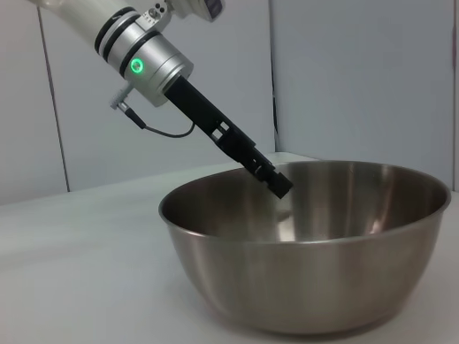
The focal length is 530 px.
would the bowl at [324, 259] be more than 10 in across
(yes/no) no
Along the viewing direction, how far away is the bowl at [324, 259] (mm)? 340
